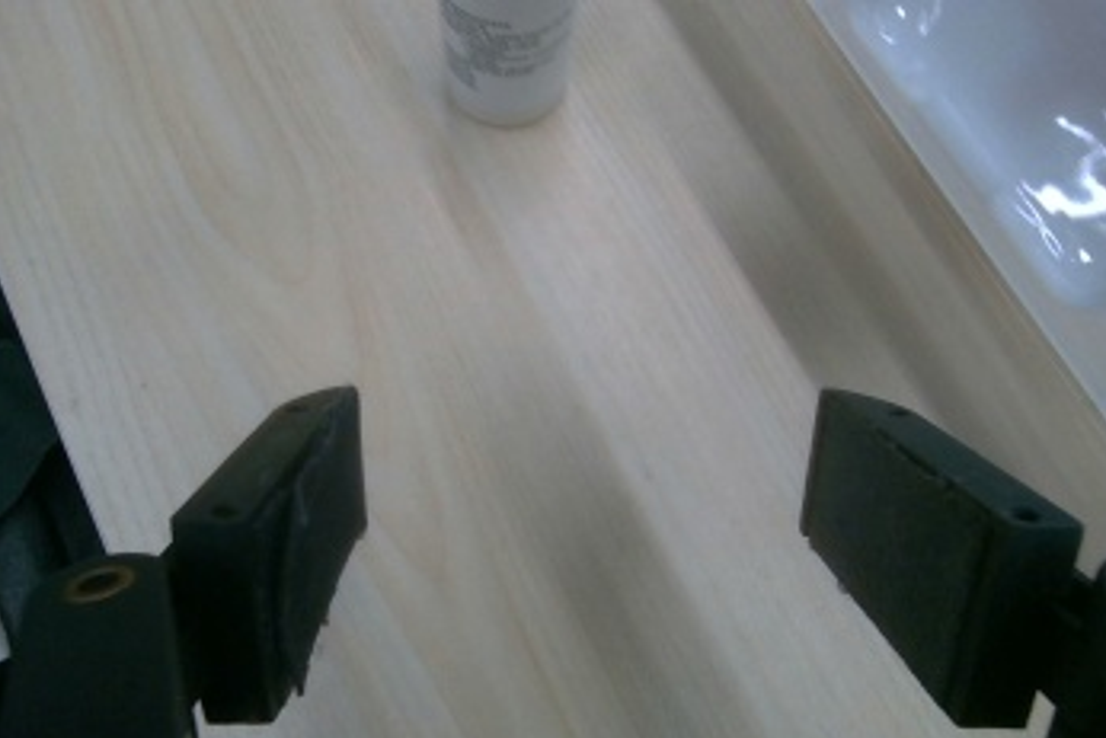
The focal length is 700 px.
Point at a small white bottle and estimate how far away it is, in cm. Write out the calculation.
Position in the image: (509, 36)
Edges: (449, 62), (567, 62)
Span in pixels = 567 − 449 = 118 px
Physical span ≈ 2.7 cm
Depth = focal length × physical span / span in pixels = 700 × 2.7 / 118 = 16.0 cm
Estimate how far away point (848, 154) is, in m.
0.18
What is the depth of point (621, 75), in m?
0.18
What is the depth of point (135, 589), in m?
0.06
